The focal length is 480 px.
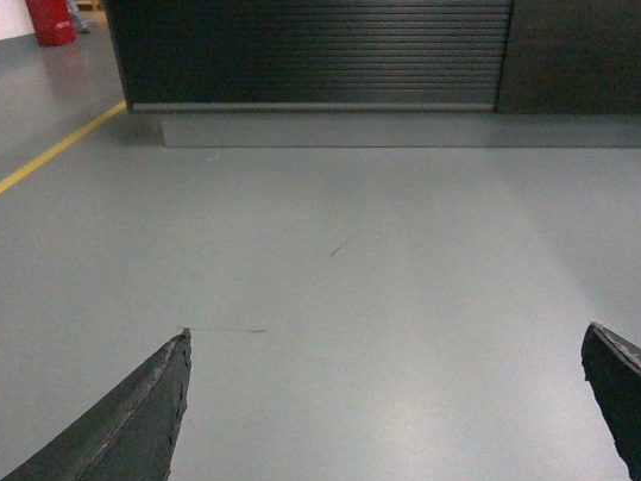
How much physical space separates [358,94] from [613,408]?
1.718 m

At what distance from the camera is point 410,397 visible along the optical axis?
0.818 metres

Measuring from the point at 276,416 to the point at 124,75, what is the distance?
140.0 cm

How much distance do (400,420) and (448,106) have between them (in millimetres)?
1260

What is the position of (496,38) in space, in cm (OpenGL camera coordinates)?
(59.9, 68.7, -158.9)

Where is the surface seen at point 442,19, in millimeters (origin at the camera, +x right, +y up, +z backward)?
(410, 740, -1571)

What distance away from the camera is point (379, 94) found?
1.704 metres

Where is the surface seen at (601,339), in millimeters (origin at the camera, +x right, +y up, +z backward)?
(65, -23, -108)

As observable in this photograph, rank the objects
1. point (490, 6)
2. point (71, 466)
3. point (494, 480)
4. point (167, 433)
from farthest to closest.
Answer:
point (490, 6) → point (494, 480) → point (167, 433) → point (71, 466)

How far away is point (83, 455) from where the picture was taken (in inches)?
2.79

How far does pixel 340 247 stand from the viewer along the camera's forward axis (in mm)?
1233

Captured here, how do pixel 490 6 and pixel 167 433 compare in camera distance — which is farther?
pixel 490 6

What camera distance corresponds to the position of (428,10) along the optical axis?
1.559m

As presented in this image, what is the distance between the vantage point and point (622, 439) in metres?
0.083

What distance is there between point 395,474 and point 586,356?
2.216 ft

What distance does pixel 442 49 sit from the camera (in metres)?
1.617

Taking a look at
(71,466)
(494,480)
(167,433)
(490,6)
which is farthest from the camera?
(490,6)

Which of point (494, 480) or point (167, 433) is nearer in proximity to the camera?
point (167, 433)

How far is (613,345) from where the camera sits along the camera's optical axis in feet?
0.375

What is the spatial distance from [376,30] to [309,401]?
1.278 meters

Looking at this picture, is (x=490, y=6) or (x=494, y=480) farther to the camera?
(x=490, y=6)

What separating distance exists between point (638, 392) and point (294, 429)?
75.4 cm

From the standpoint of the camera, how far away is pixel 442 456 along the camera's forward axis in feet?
2.375
